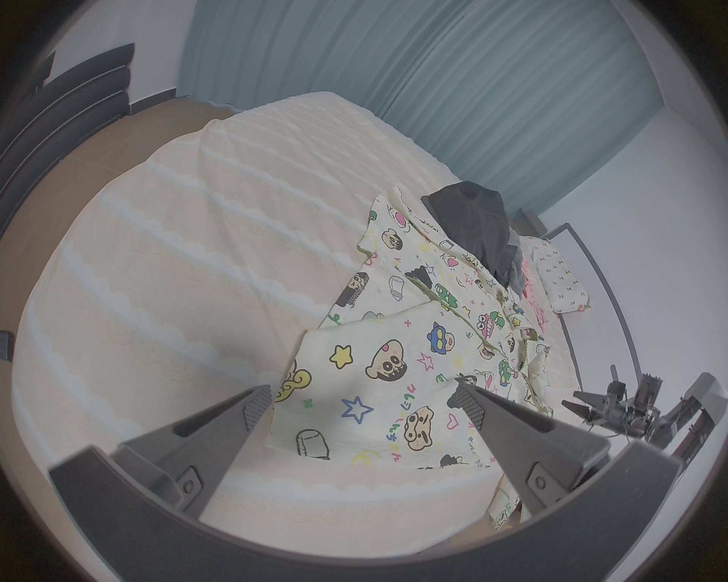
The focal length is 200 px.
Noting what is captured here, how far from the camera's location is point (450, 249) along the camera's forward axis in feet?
1.226

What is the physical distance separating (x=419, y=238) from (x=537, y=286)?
1.036 m

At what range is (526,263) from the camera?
631 mm

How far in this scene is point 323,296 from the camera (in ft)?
0.639

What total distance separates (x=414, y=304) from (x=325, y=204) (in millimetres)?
186

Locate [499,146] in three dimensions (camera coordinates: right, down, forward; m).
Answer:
(1.012, -1.067, 1.059)

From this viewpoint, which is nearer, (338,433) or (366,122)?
(338,433)

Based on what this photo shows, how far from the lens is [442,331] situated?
0.828 feet

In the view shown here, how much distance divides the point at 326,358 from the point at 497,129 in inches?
68.64

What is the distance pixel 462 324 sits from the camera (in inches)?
11.09

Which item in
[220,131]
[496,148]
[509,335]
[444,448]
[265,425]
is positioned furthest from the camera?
[496,148]

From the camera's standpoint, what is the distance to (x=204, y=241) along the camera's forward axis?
0.502 feet

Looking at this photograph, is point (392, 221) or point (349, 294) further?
point (392, 221)

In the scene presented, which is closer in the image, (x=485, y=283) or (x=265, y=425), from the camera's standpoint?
(x=265, y=425)

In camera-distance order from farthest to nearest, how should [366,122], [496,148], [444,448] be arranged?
[496,148]
[366,122]
[444,448]

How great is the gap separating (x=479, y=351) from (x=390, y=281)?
0.191m

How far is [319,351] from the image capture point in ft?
0.505

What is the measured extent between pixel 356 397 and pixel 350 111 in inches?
37.55

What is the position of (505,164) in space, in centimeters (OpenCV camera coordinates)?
(111.9, -98.8, 115.8)

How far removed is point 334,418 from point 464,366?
7.89 inches

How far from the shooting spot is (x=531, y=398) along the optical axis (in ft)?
0.892

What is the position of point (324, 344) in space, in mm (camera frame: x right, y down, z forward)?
(-31, 45, 158)

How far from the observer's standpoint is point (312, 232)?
22.8cm
